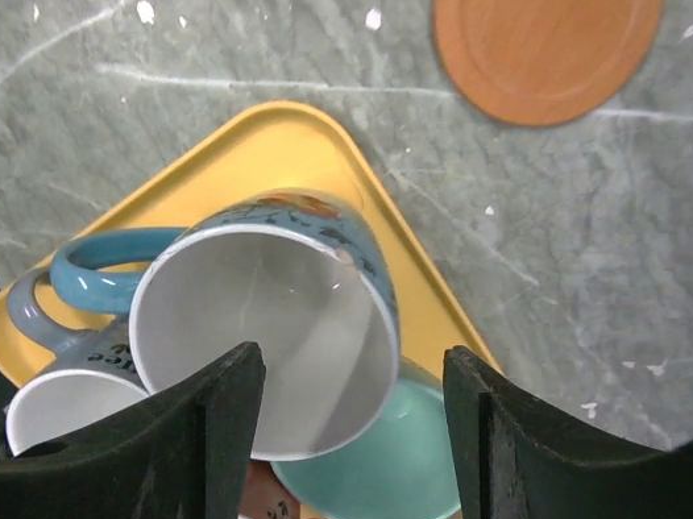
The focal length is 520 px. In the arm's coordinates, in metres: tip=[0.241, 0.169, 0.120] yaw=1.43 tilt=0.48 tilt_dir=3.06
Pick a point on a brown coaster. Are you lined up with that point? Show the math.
Brown coaster: pixel (536, 49)
Where the gripper would land: (372, 237)
Error right in the picture ≈ 0.067 m
Error up in the picture ≈ 0.082 m
Picture right, in the arm's axes = (cos(yaw), sin(yaw)) = (cos(1.43), sin(1.43)) = (0.140, 0.990)
Picture up, in the arm's axes = (-sin(yaw), cos(yaw)) = (-0.990, 0.140)
Move = error right × picture right + error up × picture up = 0.067 × (0.140, 0.990) + 0.082 × (-0.990, 0.140) = (-0.072, 0.078) m
Target = tip + move = (0.241, 0.169) + (-0.072, 0.078) = (0.169, 0.247) m
Length of the move = √((-0.072)² + 0.078²) = 0.106 m
Lined up (within 0.02 m)? 0.106 ≥ 0.02, so no
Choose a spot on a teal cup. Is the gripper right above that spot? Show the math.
Teal cup: pixel (386, 484)
Where the gripper would land: (372, 237)
Error right in the picture ≈ 0.008 m
Error up in the picture ≈ -0.116 m
Picture right, in the arm's axes = (cos(yaw), sin(yaw)) = (cos(1.43), sin(1.43)) = (0.140, 0.990)
Picture up, in the arm's axes = (-sin(yaw), cos(yaw)) = (-0.990, 0.140)
Move = error right × picture right + error up × picture up = 0.008 × (0.140, 0.990) + (-0.116) × (-0.990, 0.140) = (0.116, -0.008) m
Target = tip + move = (0.241, 0.169) + (0.116, -0.008) = (0.357, 0.161) m
Length of the move = √(0.116² + (-0.008)²) = 0.116 m
Lined up (within 0.02 m)? 0.116 ≥ 0.02, so no
